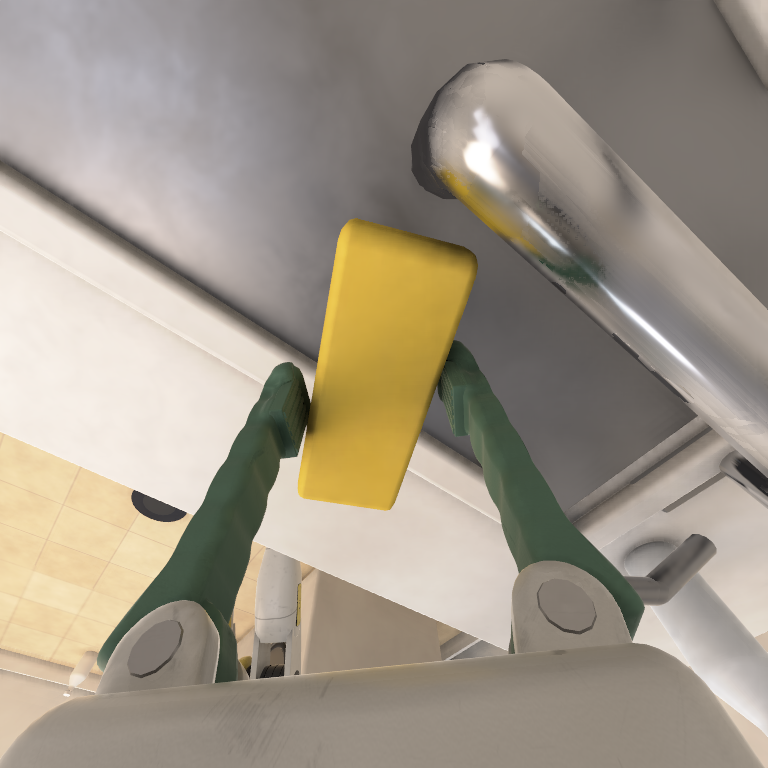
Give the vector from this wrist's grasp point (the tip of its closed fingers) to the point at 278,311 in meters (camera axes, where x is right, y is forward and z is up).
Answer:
(-0.082, 0.113, 0.060)

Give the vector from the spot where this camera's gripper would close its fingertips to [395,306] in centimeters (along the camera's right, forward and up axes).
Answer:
(1.1, -4.4, 2.9)

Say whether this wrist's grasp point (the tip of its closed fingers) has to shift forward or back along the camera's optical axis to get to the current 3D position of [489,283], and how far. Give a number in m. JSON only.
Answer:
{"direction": "forward", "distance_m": 0.105}

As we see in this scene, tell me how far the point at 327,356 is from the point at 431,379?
0.045 m

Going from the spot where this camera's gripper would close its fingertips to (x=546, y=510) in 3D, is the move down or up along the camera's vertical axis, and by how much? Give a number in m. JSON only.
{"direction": "down", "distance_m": 0.031}

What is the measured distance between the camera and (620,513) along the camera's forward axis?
0.385m

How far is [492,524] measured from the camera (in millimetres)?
424

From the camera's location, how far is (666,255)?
0.099 m

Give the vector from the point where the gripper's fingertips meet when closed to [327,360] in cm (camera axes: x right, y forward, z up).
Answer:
(-1.7, -3.3, 0.9)

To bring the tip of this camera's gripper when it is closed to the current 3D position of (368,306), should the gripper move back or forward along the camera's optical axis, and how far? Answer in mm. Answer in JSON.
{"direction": "back", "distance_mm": 44}

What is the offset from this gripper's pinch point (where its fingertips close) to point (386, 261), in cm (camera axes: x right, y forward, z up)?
(0.7, -5.2, 4.3)

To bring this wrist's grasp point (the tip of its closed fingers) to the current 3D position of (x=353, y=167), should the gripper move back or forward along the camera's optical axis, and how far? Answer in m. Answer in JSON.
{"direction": "forward", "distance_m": 0.066}

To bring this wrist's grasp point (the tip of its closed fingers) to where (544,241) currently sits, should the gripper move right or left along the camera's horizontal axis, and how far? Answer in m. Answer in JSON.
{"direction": "right", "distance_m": 0.055}

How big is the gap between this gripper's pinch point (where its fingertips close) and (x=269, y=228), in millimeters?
163

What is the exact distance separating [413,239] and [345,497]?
12.9 centimetres

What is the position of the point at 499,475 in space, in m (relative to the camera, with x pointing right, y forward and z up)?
(0.033, 0.101, -0.027)

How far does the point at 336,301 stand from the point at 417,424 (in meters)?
0.067

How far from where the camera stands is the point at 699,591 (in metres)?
0.384

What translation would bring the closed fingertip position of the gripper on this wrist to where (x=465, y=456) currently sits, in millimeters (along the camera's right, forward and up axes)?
(92, 190, -77)

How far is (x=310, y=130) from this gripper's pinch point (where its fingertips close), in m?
0.183
